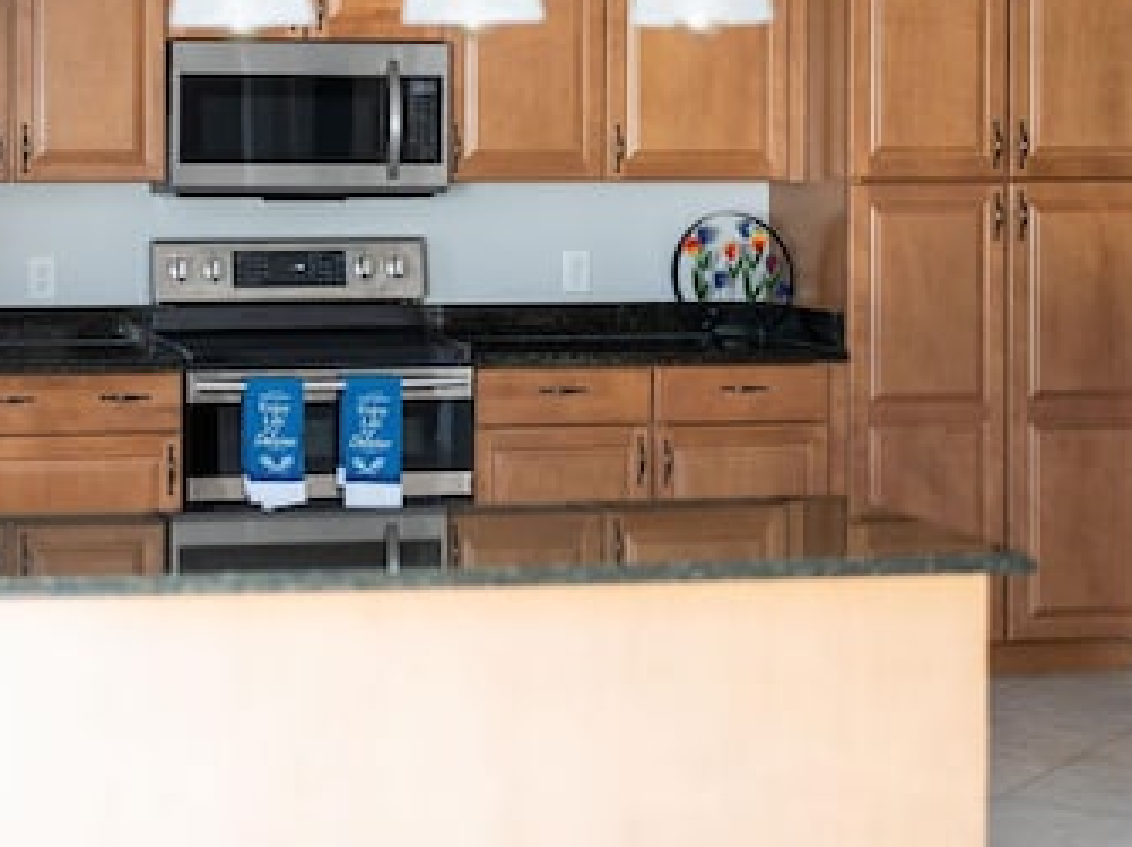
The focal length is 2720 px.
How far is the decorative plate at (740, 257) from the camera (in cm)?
732.4
